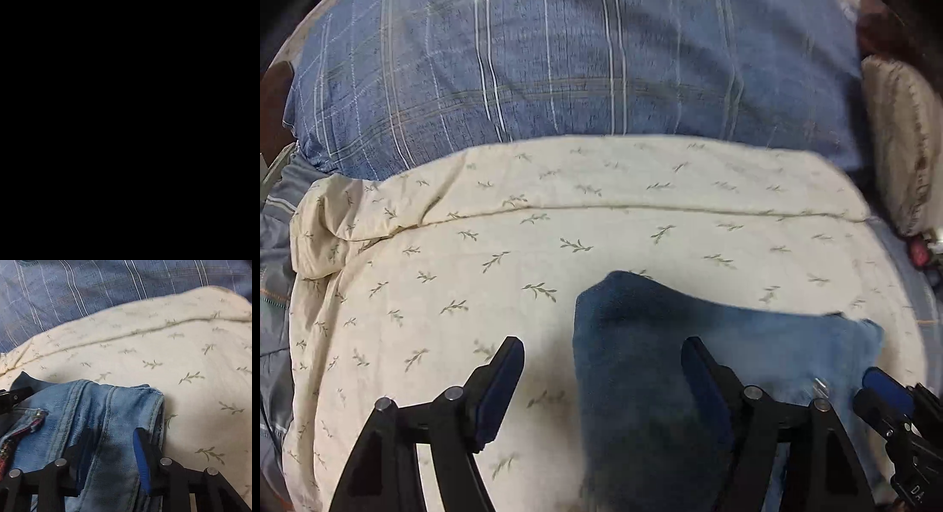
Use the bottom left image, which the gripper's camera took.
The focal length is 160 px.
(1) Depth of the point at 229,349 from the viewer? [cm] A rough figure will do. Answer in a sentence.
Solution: Seen from the camera, the point at 229,349 lies at a depth of 16 centimetres.
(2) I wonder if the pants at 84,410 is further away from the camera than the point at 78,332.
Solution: no
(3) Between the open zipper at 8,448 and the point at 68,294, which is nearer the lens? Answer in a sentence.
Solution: Checking the point at 68,294 against the open zipper at 8,448, the one with less depth is the open zipper at 8,448.
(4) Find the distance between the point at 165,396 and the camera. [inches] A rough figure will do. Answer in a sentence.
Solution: The point at 165,396 is at a depth of 6 inches.
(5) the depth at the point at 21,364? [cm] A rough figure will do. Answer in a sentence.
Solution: The point at 21,364 appears at a camera distance of 36 centimetres.
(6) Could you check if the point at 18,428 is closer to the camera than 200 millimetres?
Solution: yes
